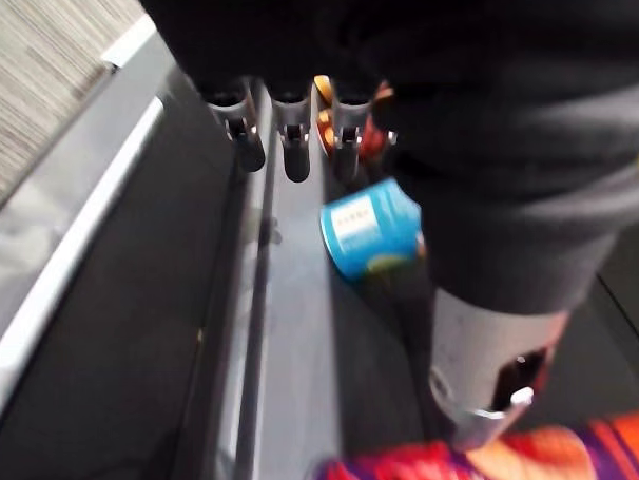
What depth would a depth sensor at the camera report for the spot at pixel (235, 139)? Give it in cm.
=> 14.7 cm
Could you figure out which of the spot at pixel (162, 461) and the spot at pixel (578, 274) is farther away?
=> the spot at pixel (162, 461)
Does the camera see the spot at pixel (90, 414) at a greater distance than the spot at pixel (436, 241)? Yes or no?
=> yes
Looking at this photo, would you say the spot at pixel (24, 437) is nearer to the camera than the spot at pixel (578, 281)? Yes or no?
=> no
